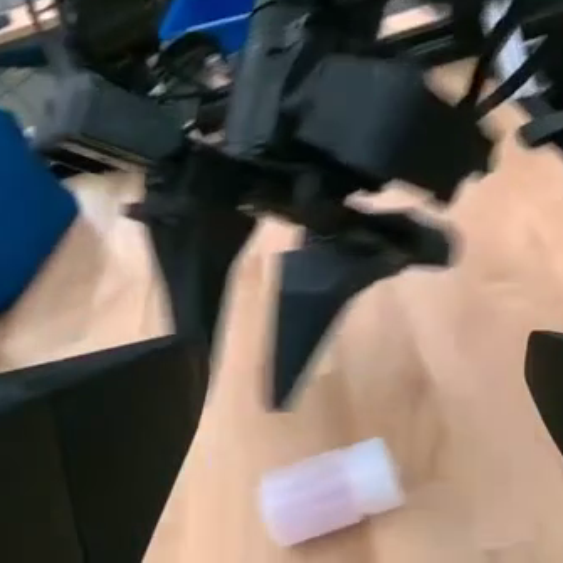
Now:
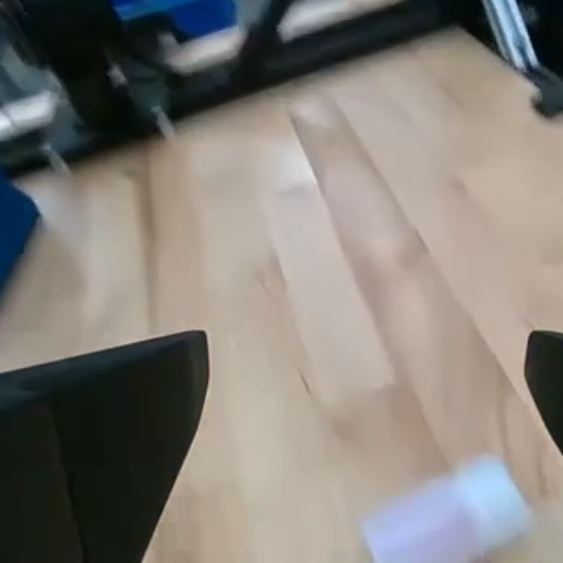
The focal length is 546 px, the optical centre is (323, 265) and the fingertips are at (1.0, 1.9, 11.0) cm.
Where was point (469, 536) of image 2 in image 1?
[345, 502]
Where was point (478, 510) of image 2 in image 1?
[351, 480]
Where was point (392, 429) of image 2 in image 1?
[317, 410]
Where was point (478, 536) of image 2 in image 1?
[352, 503]
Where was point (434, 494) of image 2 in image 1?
[319, 464]
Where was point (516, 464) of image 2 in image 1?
[411, 451]
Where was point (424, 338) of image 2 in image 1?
[366, 337]
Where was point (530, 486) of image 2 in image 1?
[419, 468]
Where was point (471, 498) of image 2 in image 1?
[348, 468]
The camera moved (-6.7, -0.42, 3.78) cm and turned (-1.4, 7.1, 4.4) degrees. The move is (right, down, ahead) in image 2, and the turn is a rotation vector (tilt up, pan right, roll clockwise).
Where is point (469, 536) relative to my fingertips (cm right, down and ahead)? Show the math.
In image 1: (345, 502)
Lens distortion: small
Without the rotation = (345, 502) rotated by (1.4, -7.1, -4.4) degrees = (295, 487)
Shift in x = 295 − 469 = -174 px
Pixels from centre = 295 − 323 = -28 px
Depth = (focal length × move right − pixels from centre × move ahead) / shift = (546 × (-6.7) − (-28) × 3.78) / (-174) = (-3658.2 − (-105.84)) / (-174) = -3552.36 / (-174) = 20.4 cm
Right of the camera ≈ 5.5 cm
Down from the camera ≈ 10.3 cm
Offset = (right, down, depth) − fingertips = (5.5, 10.3, 20.4) − (1.0, 1.9, 11.0) = (4.5, 8.4, 9.4) cm
Between the fingers? no
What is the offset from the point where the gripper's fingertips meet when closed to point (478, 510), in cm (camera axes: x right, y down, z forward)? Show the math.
In image 1: (351, 480)
Lens distortion: small
Without the rotation = (351, 480) rotated by (1.4, -7.1, -4.4) degrees = (299, 464)
Shift in x = 299 − 478 = -179 px
Pixels from centre = 299 − 323 = -24 px
Depth = (focal length × move right − pixels from centre × move ahead) / shift = (546 × (-6.7) − (-24) × 3.78) / (-179) = (-3658.2 − (-90.72)) / (-179) = -3567.48 / (-179) = 19.9 cm
Right of the camera = (x − centre x) × depth / focal length = (478 − 323) × 19.9 / 546 = 5.6 cm
Down from the camera = (y − centre y) × depth / focal length = (510 − 265) × 19.9 / 546 = 8.9 cm
Offset = (right, down, depth) − fingertips = (5.6, 8.9, 19.9) − (1.0, 1.9, 11.0) = (4.6, 7.0, 8.9) cm
Between the fingers? no
